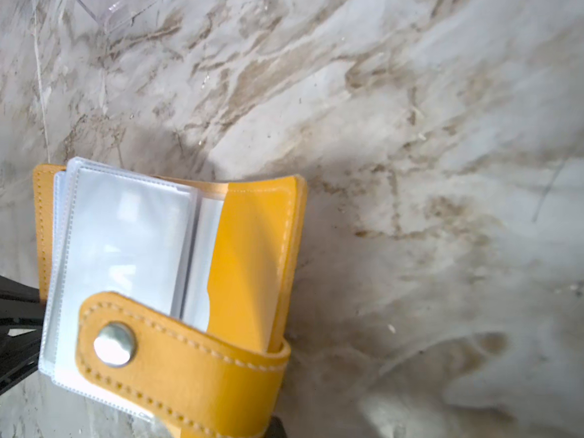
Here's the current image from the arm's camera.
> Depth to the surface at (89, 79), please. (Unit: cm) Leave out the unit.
23.2
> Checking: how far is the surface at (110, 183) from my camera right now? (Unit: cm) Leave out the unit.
13.1
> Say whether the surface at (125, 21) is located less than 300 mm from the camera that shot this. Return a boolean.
True
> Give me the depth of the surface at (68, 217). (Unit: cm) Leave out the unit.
13.2
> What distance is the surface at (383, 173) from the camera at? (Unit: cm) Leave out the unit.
10.4
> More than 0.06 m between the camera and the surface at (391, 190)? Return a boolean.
True
